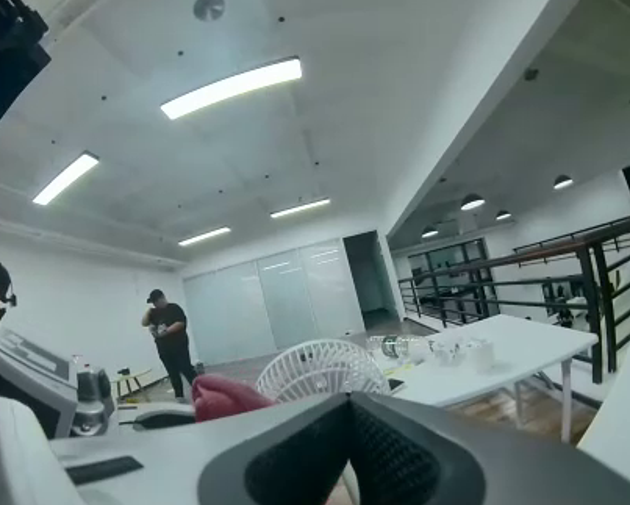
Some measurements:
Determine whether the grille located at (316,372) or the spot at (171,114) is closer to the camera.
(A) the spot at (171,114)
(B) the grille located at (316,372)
B
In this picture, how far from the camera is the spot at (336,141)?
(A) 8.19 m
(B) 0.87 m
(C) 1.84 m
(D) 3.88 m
D
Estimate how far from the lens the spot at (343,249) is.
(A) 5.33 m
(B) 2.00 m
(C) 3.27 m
A
